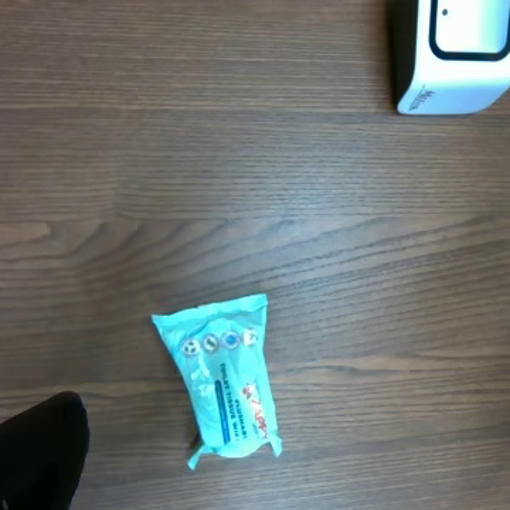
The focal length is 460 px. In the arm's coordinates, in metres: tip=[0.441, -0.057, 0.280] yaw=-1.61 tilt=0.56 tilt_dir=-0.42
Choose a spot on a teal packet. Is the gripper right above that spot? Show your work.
Teal packet: pixel (213, 333)
Where the gripper would land: (240, 319)
Offset right in the image: about -0.021 m
Offset up in the image: about -0.011 m
Image right, in the arm's axes = (cos(yaw), sin(yaw)) = (cos(-1.61), sin(-1.61)) = (-0.039, -0.999)
Image up, in the arm's axes = (-sin(yaw), cos(yaw)) = (0.999, -0.039)
Move = offset right * image right + offset up * image up = -0.021 * (-0.039, -0.999) + (-0.011) * (0.999, -0.039) = (-0.010, 0.021) m
New position = tip + move = (0.441, -0.057) + (-0.010, 0.021) = (0.431, -0.036) m
Distance to move = sqrt((-0.010)^2 + 0.021^2) = 0.023 m
Lined up (within 0.02 m)? 0.023 >= 0.02, so no
